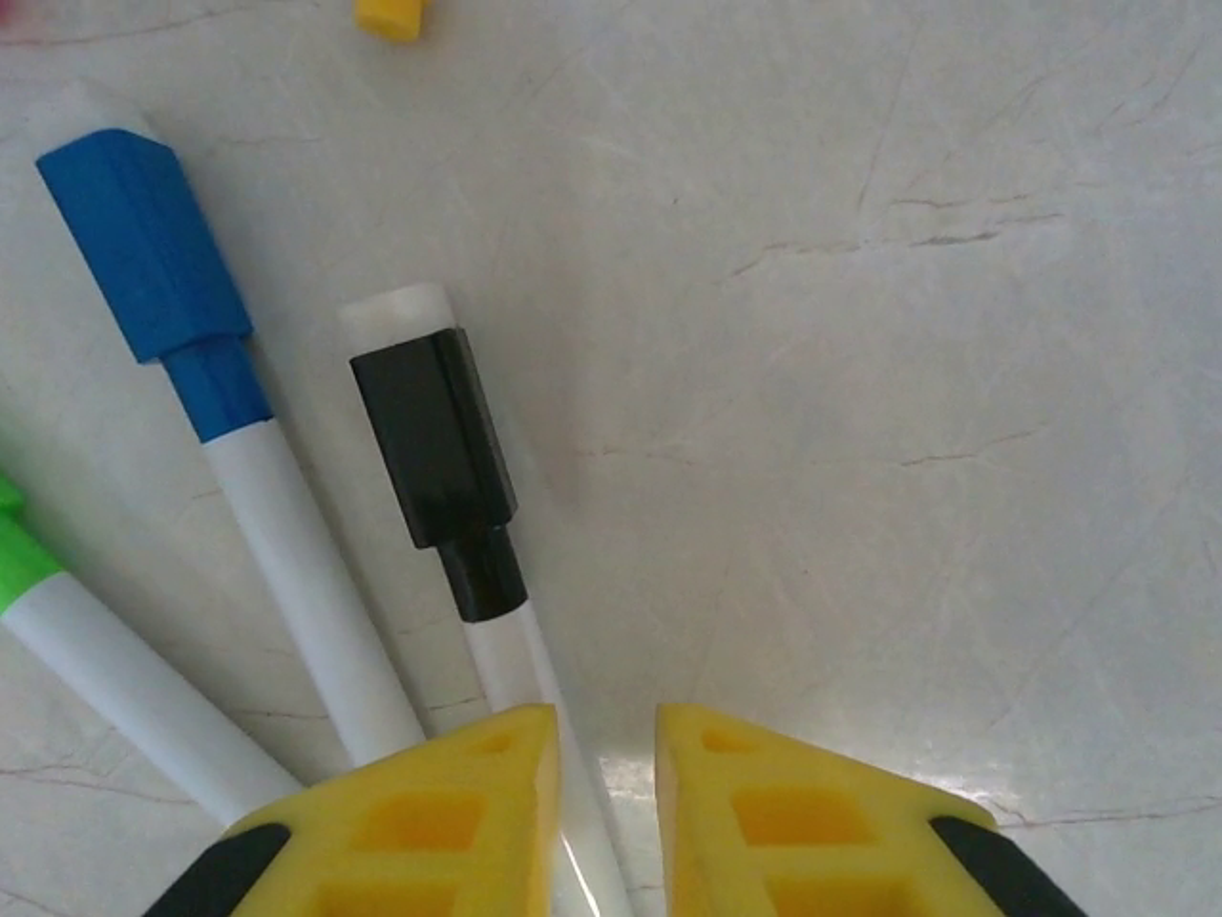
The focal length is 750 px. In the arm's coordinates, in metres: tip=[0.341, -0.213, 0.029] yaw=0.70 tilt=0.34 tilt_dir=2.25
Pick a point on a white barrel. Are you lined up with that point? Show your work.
White barrel: pixel (193, 744)
Spot straight below the gripper: (605, 711)
Offset right in the image ≈ -0.055 m
Offset up in the image ≈ -0.003 m
Image right, in the arm's axes = (cos(yaw), sin(yaw)) = (cos(0.70), sin(0.70)) = (0.765, 0.644)
Image up, in the arm's axes = (-sin(yaw), cos(yaw)) = (-0.644, 0.765)
Move = offset right * image right + offset up * image up = -0.055 * (0.765, 0.644) + (-0.003) * (-0.644, 0.765) = (-0.040, -0.038) m
Goal = tip + move = (0.341, -0.213) + (-0.040, -0.038) = (0.301, -0.251) m
Distance to move = sqrt((-0.040)^2 + (-0.038)^2) = 0.055 m
Lined up (within 0.02 m)? 0.055 >= 0.02, so no
